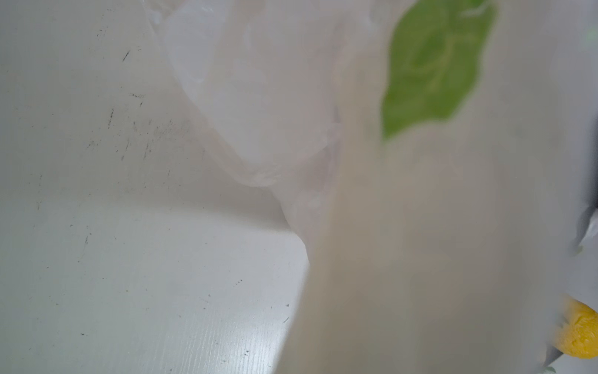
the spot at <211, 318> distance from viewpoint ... 9.9 inches
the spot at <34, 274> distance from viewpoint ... 9.6 inches
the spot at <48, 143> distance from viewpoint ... 10.3 inches
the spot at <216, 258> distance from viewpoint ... 10.2 inches
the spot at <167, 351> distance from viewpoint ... 9.5 inches
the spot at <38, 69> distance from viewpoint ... 10.8 inches
